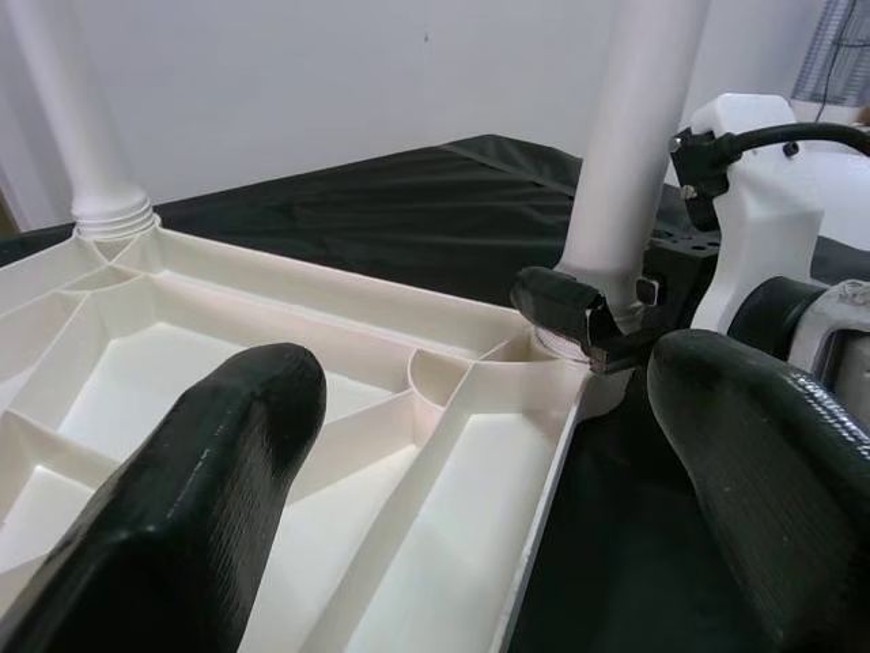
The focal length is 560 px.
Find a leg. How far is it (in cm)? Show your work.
Position in the image: (631, 150)
Edges: (586, 149), (666, 166)
Apparent size = √((666 - 586)² + (166 - 149)²) = 82 px
Actual size ≈ 3.5 cm
Distance = focal length · actual size / apparent size = 560 · 3.5 / 82 = 23.9 cm
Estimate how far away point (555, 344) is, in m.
0.284
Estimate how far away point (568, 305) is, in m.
0.255
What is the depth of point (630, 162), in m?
0.241
